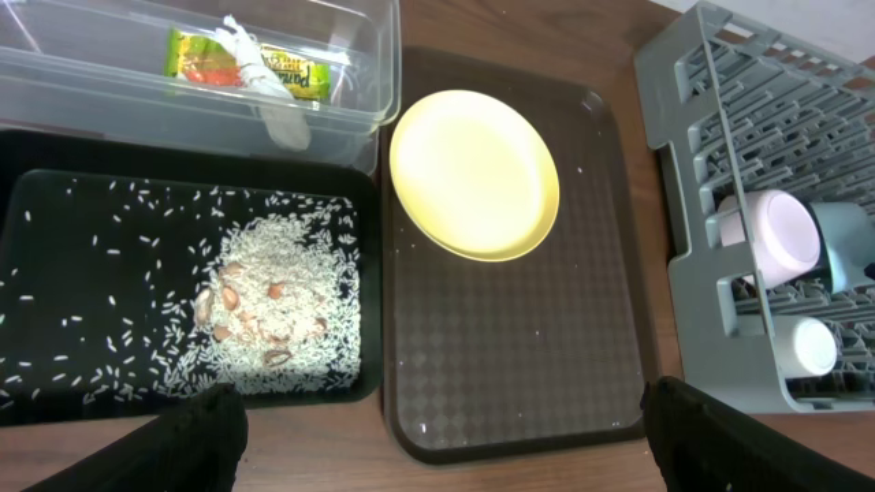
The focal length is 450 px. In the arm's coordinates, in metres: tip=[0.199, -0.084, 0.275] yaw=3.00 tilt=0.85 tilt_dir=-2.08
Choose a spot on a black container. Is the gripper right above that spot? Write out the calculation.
Black container: pixel (37, 152)
Spot straight below the gripper: (297, 394)
Offset right in the image ~ -0.195 m
Offset up in the image ~ 0.158 m
Image right, in the arm's axes = (cos(yaw), sin(yaw)) = (cos(3.00), sin(3.00)) = (-0.990, 0.141)
Image up, in the arm's axes = (-sin(yaw), cos(yaw)) = (-0.141, -0.990)
Move = offset right * image right + offset up * image up = -0.195 * (-0.990, 0.141) + 0.158 * (-0.141, -0.990) = (0.171, -0.184) m
Goal = tip + move = (0.199, -0.084) + (0.171, -0.184) = (0.370, -0.268) m
Length of the move = sqrt(0.171**2 + (-0.184)**2) = 0.251 m
Lined up (within 0.02 m)? 0.251 >= 0.02, so no
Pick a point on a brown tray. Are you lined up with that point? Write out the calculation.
Brown tray: pixel (521, 353)
Spot straight below the gripper: (297, 394)
Offset right in the image ~ 0.200 m
Offset up in the image ~ 0.041 m
Image right, in the arm's axes = (cos(yaw), sin(yaw)) = (cos(3.00), sin(3.00)) = (-0.990, 0.141)
Image up, in the arm's axes = (-sin(yaw), cos(yaw)) = (-0.141, -0.990)
Move = offset right * image right + offset up * image up = 0.200 * (-0.990, 0.141) + 0.041 * (-0.141, -0.990) = (-0.204, -0.012) m
Goal = tip + move = (0.199, -0.084) + (-0.204, -0.012) = (-0.005, -0.096) m
Length of the move = sqrt((-0.204)**2 + (-0.012)**2) = 0.204 m
Lined up (within 0.02 m)? 0.204 >= 0.02, so no
